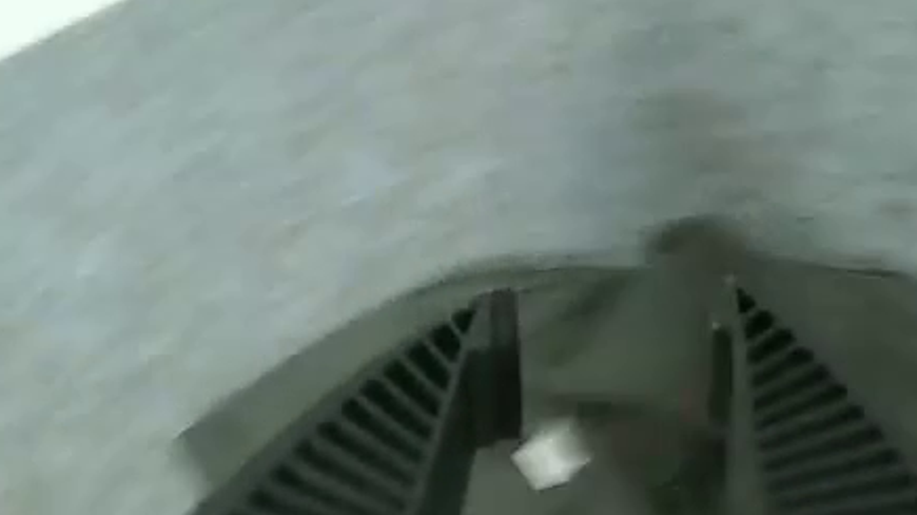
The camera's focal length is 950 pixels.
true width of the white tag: 1 in.
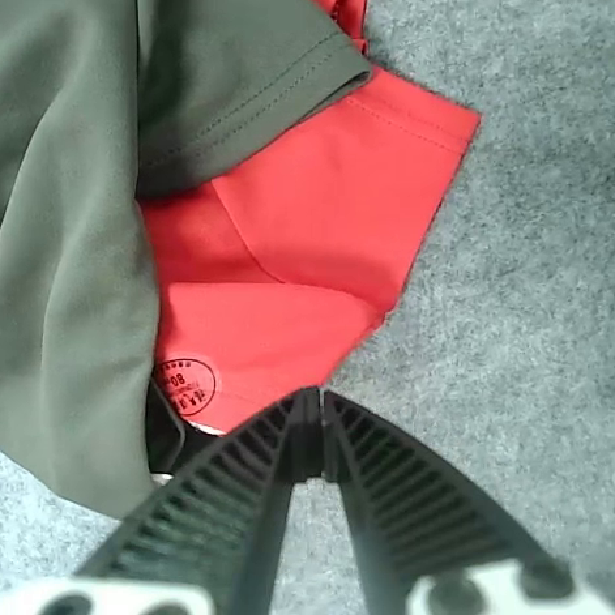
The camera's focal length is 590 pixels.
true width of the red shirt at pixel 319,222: 3 in.
